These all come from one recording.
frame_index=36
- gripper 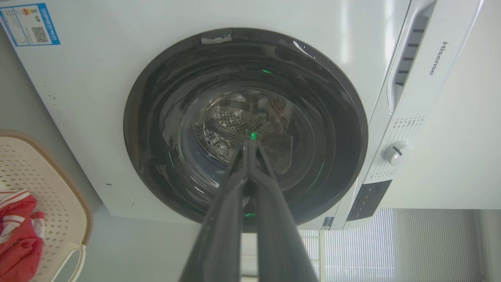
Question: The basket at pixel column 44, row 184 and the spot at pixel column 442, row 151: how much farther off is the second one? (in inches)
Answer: 6.0 inches

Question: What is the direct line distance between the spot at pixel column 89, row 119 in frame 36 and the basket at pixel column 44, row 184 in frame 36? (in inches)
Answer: 6.1 inches

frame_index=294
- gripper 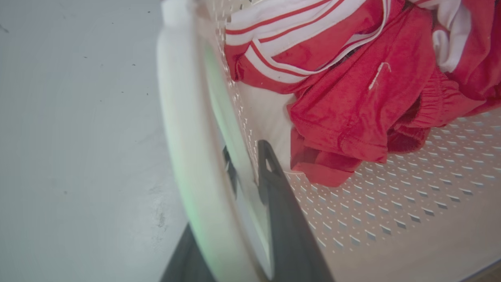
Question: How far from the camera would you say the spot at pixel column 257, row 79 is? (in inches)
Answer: 7.7 inches

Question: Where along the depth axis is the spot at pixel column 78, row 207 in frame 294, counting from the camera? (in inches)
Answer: 8.9 inches

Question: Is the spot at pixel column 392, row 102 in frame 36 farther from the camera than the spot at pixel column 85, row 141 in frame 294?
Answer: Yes

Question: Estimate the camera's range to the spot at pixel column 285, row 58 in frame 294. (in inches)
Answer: 7.2 inches

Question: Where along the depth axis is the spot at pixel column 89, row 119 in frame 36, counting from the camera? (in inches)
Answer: 17.3 inches

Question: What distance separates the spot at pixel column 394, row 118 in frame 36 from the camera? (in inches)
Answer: 15.9 inches

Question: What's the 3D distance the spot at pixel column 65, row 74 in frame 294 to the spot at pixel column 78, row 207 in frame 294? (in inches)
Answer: 5.9 inches

